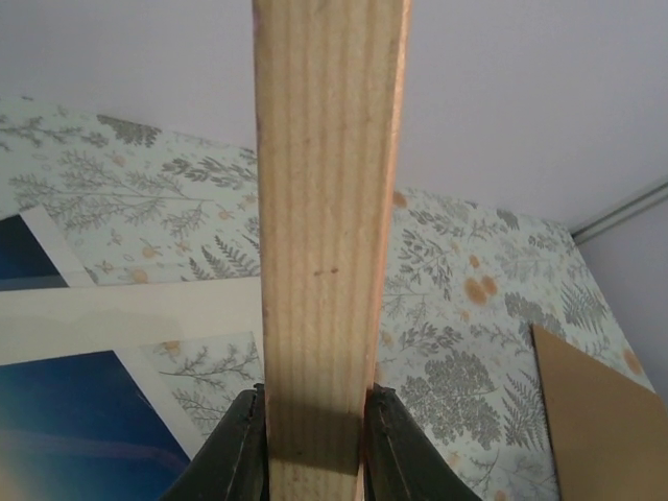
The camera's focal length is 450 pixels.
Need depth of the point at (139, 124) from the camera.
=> 428 millimetres.
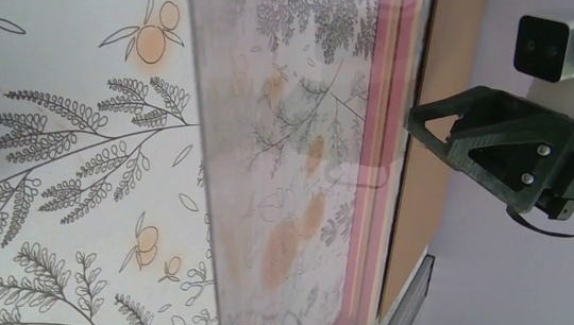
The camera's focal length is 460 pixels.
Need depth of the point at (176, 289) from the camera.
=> 164 millimetres.
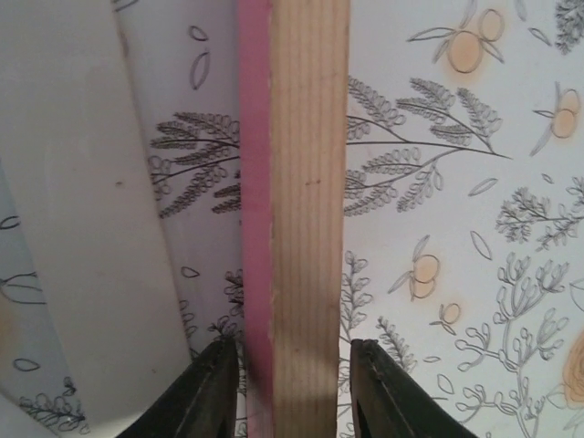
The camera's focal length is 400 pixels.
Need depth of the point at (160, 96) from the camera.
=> 78 millimetres.
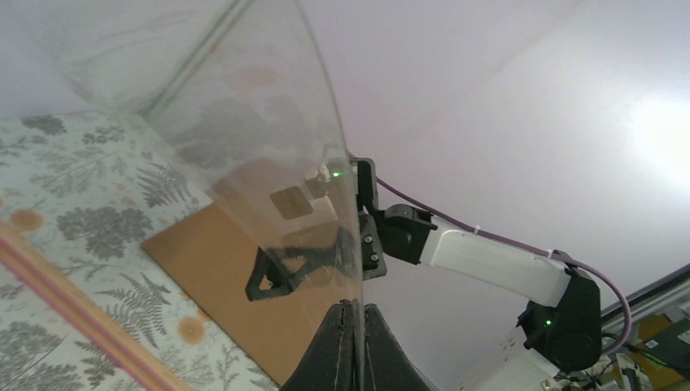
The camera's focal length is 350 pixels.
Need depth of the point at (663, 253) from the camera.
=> 715 millimetres.
